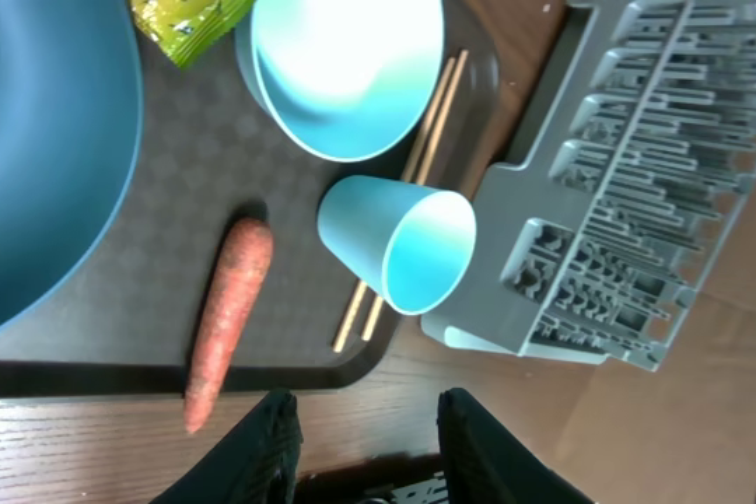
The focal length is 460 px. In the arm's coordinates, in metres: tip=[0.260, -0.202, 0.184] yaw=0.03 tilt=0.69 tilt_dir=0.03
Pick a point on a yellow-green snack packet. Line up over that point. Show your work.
Yellow-green snack packet: pixel (184, 23)
Spot straight below the gripper: (119, 188)
Error right in the picture ≈ 0.031 m
Error up in the picture ≈ 0.074 m
Picture right, in the arm's axes = (cos(yaw), sin(yaw)) = (cos(0.03), sin(0.03)) = (1.000, 0.030)
Picture up, in the arm's axes = (-sin(yaw), cos(yaw)) = (-0.030, 1.000)
Move = error right × picture right + error up × picture up = 0.031 × (1.000, 0.030) + 0.074 × (-0.030, 1.000) = (0.029, 0.075) m
New position = tip + move = (0.260, -0.202) + (0.029, 0.075) = (0.289, -0.127) m
Length of the move = √(0.029² + 0.075²) = 0.080 m
Lined up already (within 0.02 m)? 0.080 ≥ 0.02, so no
